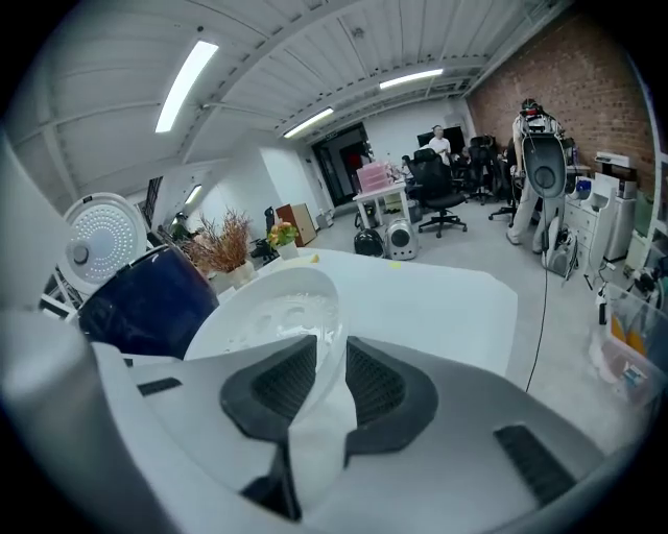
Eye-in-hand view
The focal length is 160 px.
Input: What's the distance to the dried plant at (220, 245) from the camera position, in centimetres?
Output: 40 centimetres
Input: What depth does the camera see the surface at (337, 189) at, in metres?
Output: 5.24 metres
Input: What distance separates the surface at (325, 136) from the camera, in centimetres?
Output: 387 centimetres
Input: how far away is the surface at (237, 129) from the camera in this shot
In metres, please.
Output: 2.33 metres
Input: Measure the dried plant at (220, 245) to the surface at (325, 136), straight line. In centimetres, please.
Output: 499 centimetres
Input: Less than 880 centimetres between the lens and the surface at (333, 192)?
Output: Yes
